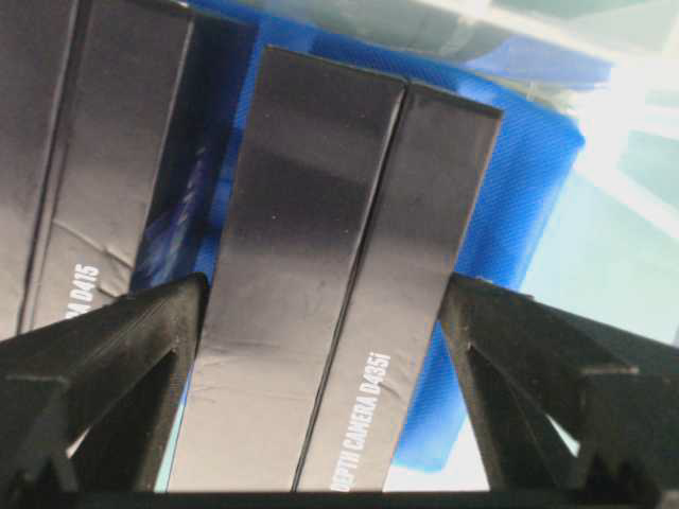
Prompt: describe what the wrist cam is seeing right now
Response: A close-up between two dark gripper fingers, with a dark box labelled as a D435i depth camera in the middle. A similar dark box marked D415 sits to its left, and there's blue fabric-like material behind them. Clear, shiny plastic-looking material and a pale surface show along the top and right.

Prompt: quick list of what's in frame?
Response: two dark boxes, gripper fingers, blue textured material, clear plastic

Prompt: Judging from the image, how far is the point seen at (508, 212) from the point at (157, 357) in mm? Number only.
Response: 143

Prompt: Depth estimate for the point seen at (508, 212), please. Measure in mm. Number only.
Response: 230

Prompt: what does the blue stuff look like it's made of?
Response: woven fabric, by the look of it

